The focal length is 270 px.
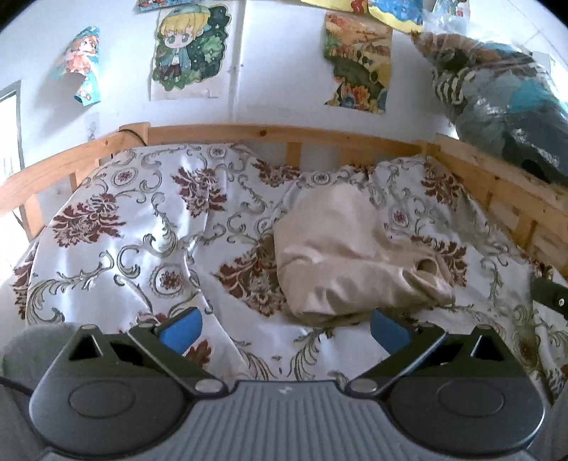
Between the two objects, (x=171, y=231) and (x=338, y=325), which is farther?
(x=171, y=231)

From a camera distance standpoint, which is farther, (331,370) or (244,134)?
(244,134)

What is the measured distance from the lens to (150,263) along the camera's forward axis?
38.8 centimetres

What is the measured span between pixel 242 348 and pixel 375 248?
0.275m

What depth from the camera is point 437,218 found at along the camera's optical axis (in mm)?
630

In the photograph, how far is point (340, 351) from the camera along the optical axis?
1.034 feet

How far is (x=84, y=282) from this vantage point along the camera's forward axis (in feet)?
0.902

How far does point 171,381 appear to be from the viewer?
0.192 ft

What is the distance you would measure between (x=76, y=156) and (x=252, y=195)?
18.56 inches

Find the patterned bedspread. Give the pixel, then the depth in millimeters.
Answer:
[135, 227], 420 millimeters

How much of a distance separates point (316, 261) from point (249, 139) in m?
0.566

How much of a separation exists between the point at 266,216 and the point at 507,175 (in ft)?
2.336

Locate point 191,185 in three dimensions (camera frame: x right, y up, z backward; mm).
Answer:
(-223, 144, -583)

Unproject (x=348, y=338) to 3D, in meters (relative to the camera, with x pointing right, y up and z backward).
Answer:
(0.083, -0.124, -0.333)

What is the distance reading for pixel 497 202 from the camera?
1.976ft

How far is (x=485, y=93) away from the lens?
1.606 ft

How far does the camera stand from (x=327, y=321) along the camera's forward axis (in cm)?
35.3

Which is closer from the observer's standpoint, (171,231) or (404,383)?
(404,383)
